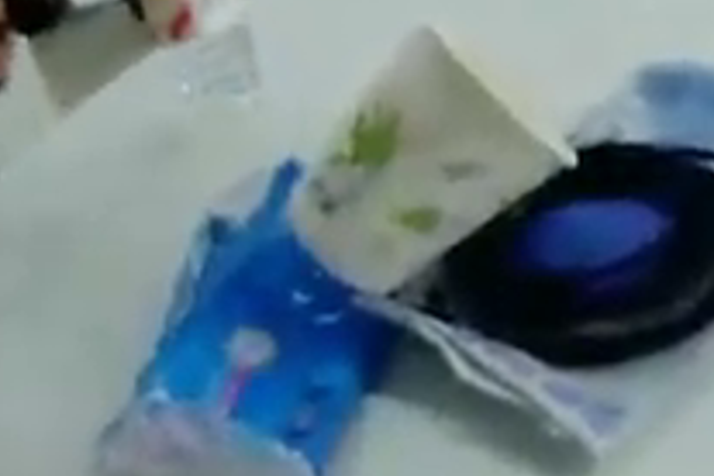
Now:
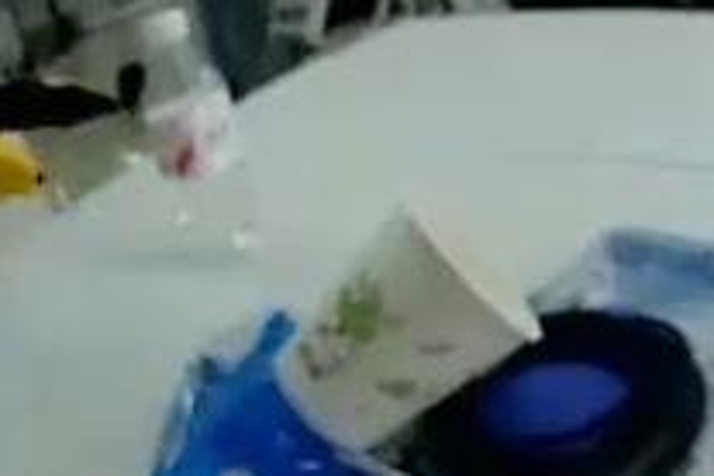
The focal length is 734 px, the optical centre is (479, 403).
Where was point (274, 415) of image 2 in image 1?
[288, 269]
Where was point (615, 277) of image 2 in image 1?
[651, 114]
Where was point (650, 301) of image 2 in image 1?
[690, 135]
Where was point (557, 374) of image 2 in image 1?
[593, 208]
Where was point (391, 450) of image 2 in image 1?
[415, 292]
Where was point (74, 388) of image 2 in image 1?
[84, 272]
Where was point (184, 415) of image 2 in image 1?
[193, 279]
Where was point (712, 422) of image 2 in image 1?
out of view
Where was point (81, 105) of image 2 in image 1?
moved
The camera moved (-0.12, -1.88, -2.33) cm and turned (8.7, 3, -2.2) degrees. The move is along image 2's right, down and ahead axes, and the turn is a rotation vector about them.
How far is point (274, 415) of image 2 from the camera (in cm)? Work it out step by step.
In image 1: (288, 269)
Lens distortion: too large to triangulate
Depth ≈ 29.8 cm
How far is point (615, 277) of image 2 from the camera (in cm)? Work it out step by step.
In image 1: (651, 114)
Lens distortion: too large to triangulate
Depth ≈ 35.7 cm
